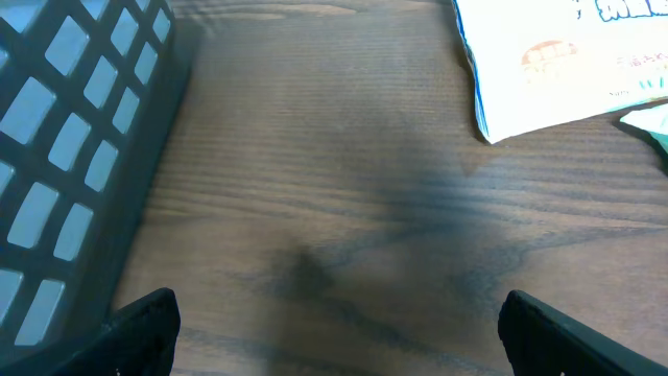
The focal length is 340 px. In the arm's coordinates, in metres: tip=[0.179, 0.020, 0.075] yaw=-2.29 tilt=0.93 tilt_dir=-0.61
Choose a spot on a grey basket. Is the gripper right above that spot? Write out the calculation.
Grey basket: pixel (94, 74)
Spot straight below the gripper: (356, 331)
Offset right in the image ≈ -0.118 m
Offset up in the image ≈ 0.108 m
Image right, in the arm's axes = (cos(yaw), sin(yaw)) = (cos(-2.29), sin(-2.29)) = (-0.659, -0.752)
Image up, in the arm's axes = (-sin(yaw), cos(yaw)) = (0.752, -0.659)
Move = offset right × image right + offset up × image up = -0.118 × (-0.659, -0.752) + 0.108 × (0.752, -0.659) = (0.159, 0.018) m
Target = tip + move = (0.179, 0.020) + (0.159, 0.018) = (0.338, 0.038) m
Length of the move = √(0.159² + 0.018²) = 0.160 m
Lined up (within 0.02 m)? 0.160 ≥ 0.02, so no
